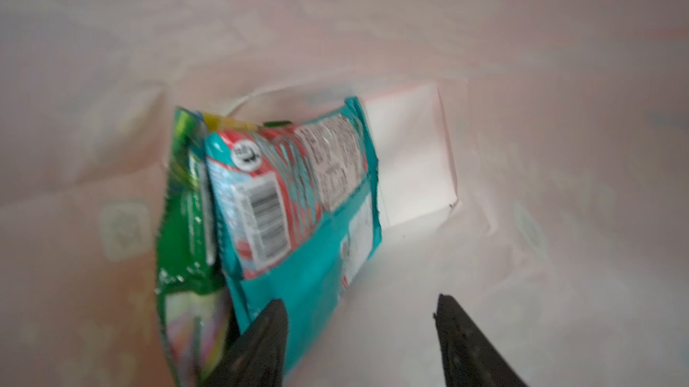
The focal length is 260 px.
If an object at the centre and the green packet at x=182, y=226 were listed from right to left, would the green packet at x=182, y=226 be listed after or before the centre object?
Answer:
after
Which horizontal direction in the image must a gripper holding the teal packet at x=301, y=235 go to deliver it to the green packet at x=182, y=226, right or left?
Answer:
left
